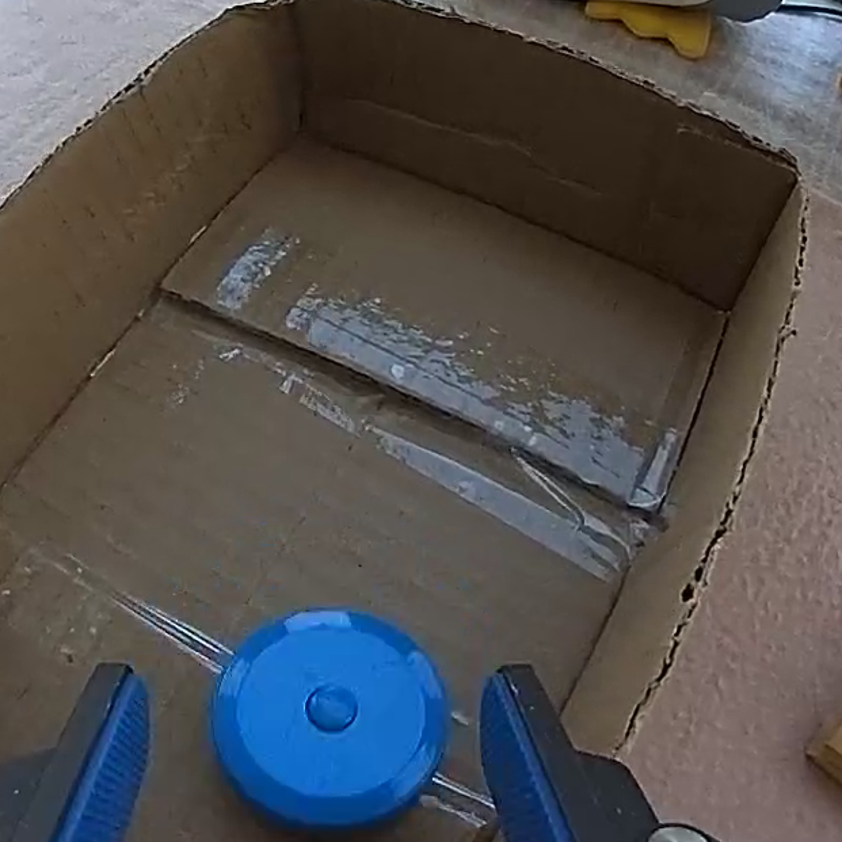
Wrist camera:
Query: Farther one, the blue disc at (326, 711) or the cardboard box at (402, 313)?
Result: The cardboard box
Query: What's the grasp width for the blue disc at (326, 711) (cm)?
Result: 4.7 centimetres
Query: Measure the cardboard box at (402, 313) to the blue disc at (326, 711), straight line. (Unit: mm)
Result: 117 millimetres
